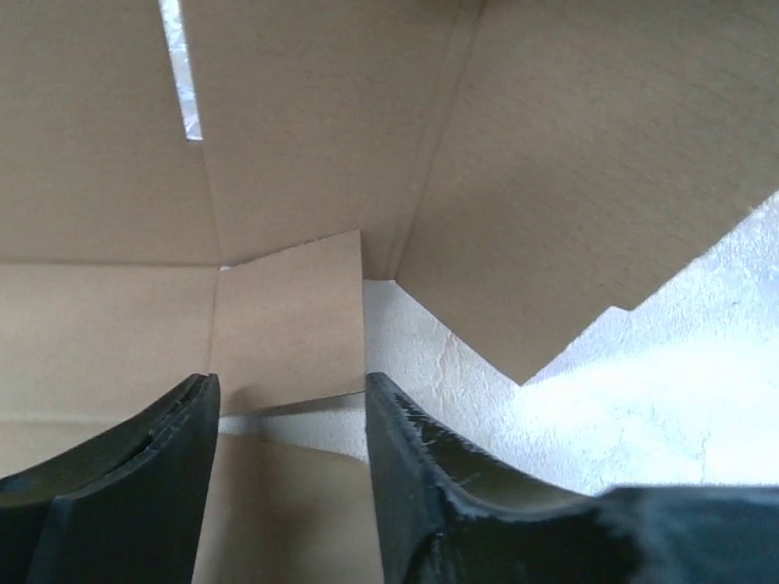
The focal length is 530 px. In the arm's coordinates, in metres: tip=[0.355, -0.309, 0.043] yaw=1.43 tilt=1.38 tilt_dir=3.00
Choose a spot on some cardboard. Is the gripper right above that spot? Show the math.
Cardboard: pixel (637, 121)
Spot straight below the gripper: (290, 396)
Error right in the image ≈ 0.064 m
Error up in the image ≈ 0.021 m
Image right, in the arm's axes = (cos(yaw), sin(yaw)) = (cos(1.43), sin(1.43)) = (0.140, 0.990)
Image up, in the arm's axes = (-sin(yaw), cos(yaw)) = (-0.990, 0.140)
Move = error right × image right + error up × image up = 0.064 × (0.140, 0.990) + 0.021 × (-0.990, 0.140) = (-0.012, 0.066) m
Target = tip + move = (0.355, -0.309) + (-0.012, 0.066) = (0.343, -0.243) m
Distance to move = √((-0.012)² + 0.066²) = 0.067 m
Lined up (within 0.02 m)? 0.067 ≥ 0.02, so no
